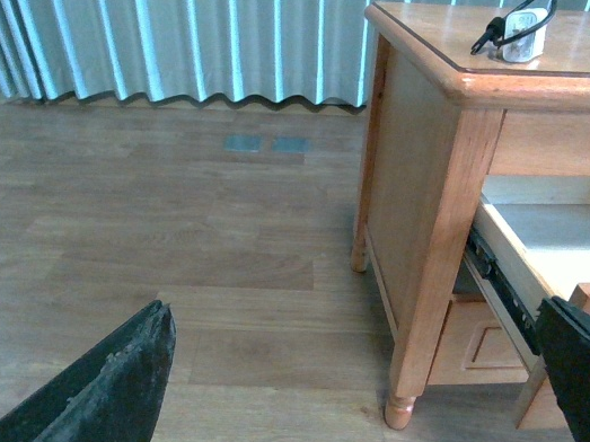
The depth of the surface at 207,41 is 1.820 meters.
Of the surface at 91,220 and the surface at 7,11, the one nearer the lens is the surface at 91,220.
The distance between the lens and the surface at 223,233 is 1.101 meters.
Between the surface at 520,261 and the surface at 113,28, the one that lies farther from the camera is the surface at 113,28.
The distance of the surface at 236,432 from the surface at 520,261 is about 0.480 meters.
